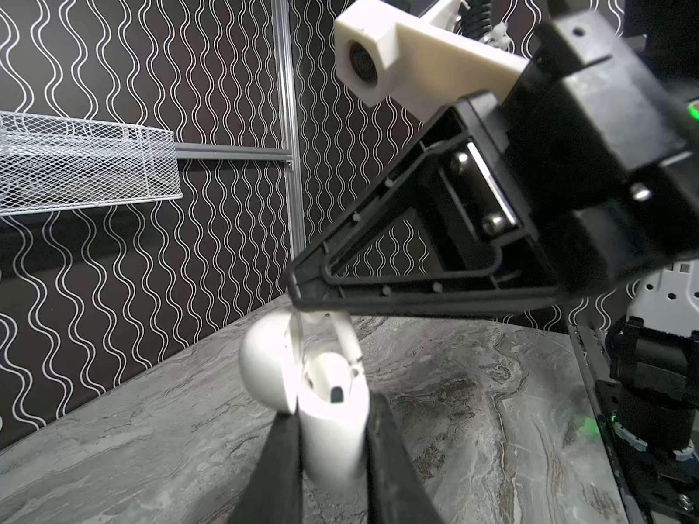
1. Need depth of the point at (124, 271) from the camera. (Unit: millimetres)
553 millimetres.
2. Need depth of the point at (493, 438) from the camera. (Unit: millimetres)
404 millimetres.
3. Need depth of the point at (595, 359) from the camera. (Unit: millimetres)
545 millimetres.
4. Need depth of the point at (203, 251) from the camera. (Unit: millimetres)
693 millimetres.
